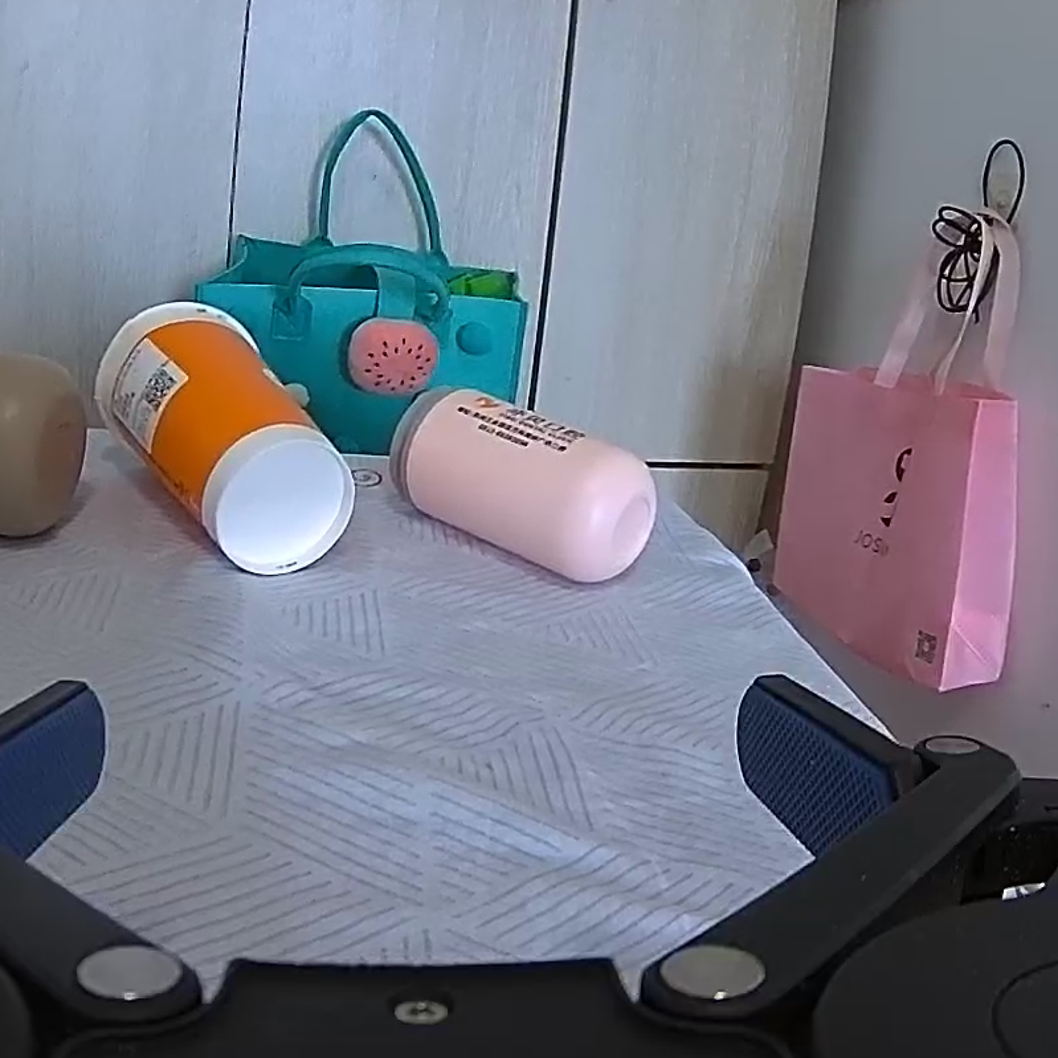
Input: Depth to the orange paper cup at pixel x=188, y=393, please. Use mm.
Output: 398
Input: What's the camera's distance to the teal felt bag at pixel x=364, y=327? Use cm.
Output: 83.0
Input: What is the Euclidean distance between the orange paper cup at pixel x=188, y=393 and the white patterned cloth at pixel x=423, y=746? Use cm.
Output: 18.6
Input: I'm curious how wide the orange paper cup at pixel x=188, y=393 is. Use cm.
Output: 6.1
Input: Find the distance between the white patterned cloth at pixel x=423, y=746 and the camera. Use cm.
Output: 28.3
